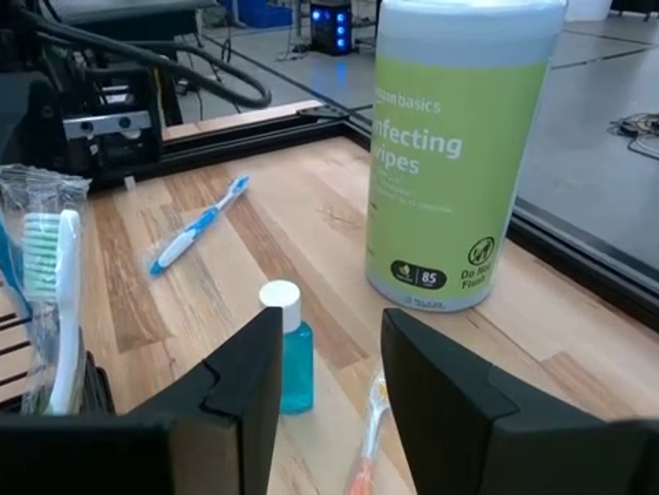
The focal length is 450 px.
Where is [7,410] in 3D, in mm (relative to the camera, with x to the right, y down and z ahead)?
(-205, 104, 263)

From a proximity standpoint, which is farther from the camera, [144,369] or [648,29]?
[648,29]

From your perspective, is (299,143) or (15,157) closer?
(15,157)

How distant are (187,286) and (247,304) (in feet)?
0.199

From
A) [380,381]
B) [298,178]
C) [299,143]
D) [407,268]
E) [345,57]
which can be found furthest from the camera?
[345,57]

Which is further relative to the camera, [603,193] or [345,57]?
[345,57]

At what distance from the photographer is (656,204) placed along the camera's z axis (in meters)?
2.296

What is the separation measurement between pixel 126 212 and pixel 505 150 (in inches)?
15.48

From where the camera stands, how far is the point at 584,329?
346mm

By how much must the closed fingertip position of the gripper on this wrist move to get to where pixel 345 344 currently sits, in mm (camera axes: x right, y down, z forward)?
(10, 52, 220)

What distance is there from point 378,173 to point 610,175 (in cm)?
268.7

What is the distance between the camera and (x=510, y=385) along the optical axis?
6.9cm

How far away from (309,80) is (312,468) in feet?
13.494

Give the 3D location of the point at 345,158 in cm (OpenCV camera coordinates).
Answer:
(2.0, -11.8, 59.9)

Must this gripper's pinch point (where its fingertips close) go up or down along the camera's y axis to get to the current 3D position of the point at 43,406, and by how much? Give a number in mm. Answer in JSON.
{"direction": "down", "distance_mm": 35}

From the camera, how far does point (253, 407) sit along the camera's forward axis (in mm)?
66

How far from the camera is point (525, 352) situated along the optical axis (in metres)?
0.326

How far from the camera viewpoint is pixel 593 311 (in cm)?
36.2

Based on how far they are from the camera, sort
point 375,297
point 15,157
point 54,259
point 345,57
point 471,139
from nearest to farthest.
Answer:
point 54,259 < point 15,157 < point 471,139 < point 375,297 < point 345,57

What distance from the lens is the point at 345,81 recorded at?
13.014 ft

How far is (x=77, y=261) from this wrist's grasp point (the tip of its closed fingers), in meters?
0.086

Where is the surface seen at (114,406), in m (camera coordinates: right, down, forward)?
(-0.142, 0.105, 0.280)

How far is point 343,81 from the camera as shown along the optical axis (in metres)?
3.967

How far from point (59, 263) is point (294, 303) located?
12.5 centimetres

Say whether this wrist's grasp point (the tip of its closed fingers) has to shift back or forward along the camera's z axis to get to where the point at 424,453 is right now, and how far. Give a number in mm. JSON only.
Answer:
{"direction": "back", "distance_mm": 30}

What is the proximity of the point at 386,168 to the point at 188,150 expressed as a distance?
1.222 ft

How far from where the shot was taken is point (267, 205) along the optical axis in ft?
1.634
